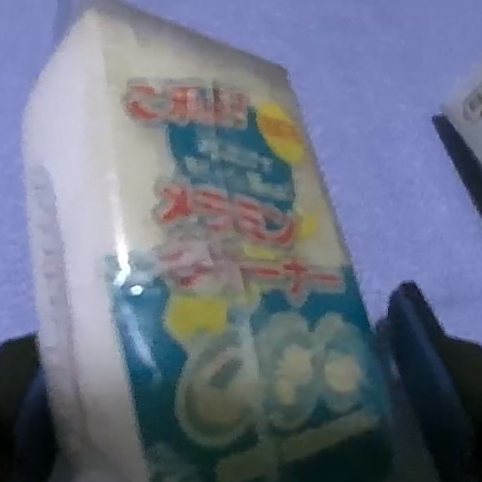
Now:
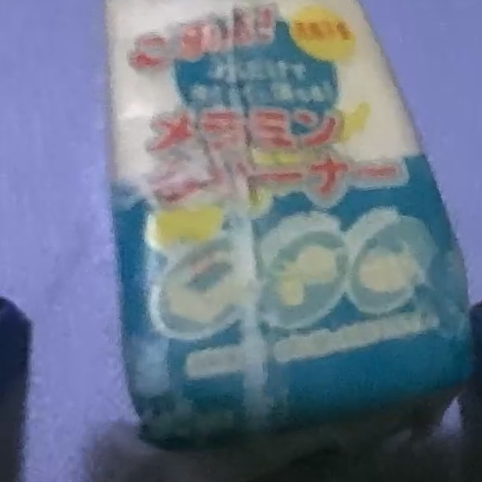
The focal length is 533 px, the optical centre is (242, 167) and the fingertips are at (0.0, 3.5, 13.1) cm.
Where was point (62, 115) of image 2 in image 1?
out of view
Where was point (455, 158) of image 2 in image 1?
[372, 248]
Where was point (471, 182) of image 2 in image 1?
[384, 268]
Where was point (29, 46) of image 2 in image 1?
out of view
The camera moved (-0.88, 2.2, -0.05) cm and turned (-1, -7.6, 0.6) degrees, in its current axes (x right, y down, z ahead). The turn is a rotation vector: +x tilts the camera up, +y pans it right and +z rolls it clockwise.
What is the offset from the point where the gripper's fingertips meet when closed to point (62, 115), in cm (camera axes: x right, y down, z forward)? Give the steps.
Same point in image 1: out of view, so can't triangulate
Depth by eye ≈ 13.7 cm
Right of the camera ≈ -4.8 cm
Down from the camera ≈ -1.4 cm
Offset = (right, down, depth) - fingertips = (-4.8, -1.4, 13.7) - (0.0, 3.5, 13.1) = (-4.8, -4.9, 0.6) cm
Would the fingertips close on that exact spot? no
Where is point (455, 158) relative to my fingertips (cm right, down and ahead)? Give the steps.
Same point in image 1: (372, 248)
Lens distortion: significant, but it mostly cancels in the depth
Without the rotation = (372, 248) rotated by (1, 7.6, -0.6) degrees = (450, 240)
Shift in y = 240 - 158 = 82 px
Pixels from centre = 240 - 167 = 73 px
Depth = (focal length · move down - pixels from centre · move ahead) / shift = (533 · 2.2 - 73 · (-0.05)) / 82 = (1172.6 - (-3.65)) / 82 = 1176.25 / 82 = 14.3 cm
Right of the camera ≈ 6.1 cm
Down from the camera ≈ -0.3 cm
Offset = (right, down, depth) - fingertips = (6.1, -0.3, 14.3) - (0.0, 3.5, 13.1) = (6.1, -3.8, 1.2) cm
Would the fingertips close on that exact spot? no
